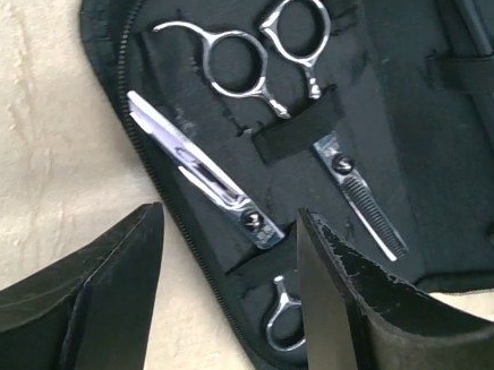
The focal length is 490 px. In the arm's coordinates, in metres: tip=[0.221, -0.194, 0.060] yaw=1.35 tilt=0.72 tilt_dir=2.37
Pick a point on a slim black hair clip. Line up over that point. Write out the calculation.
Slim black hair clip: at (471, 19)
Where the gripper would land: (185, 174)
Error right in the picture ≈ 0.102 m
Error up in the picture ≈ 0.059 m
Picture right, in the arm's axes = (cos(yaw), sin(yaw)) = (cos(1.35), sin(1.35)) = (0.219, 0.976)
Picture up, in the arm's axes = (-sin(yaw), cos(yaw)) = (-0.976, 0.219)
Move = error right * picture right + error up * picture up = 0.102 * (0.219, 0.976) + 0.059 * (-0.976, 0.219) = (-0.035, 0.112) m
Goal = tip + move = (0.221, -0.194) + (-0.035, 0.112) = (0.186, -0.082) m
Distance to move = sqrt((-0.035)^2 + 0.112^2) = 0.117 m
Lined up already (within 0.02 m)? 0.117 >= 0.02, so no
